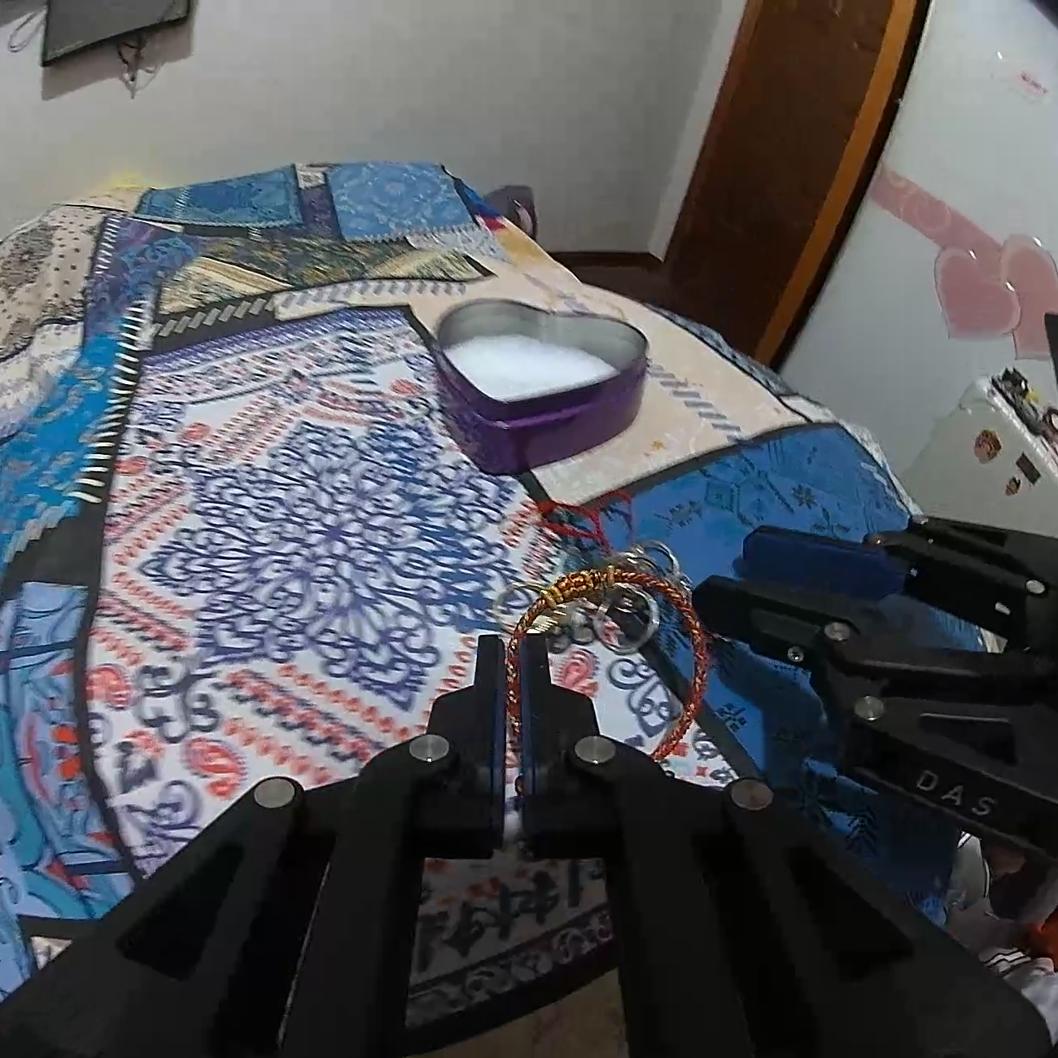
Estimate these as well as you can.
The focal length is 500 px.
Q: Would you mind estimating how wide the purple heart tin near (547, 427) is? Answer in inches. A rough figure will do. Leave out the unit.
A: 3
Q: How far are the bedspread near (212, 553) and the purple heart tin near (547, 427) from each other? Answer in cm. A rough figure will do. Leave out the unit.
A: 13
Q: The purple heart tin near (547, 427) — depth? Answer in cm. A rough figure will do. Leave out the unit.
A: 19
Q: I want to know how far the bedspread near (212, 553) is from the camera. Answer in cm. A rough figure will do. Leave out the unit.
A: 15
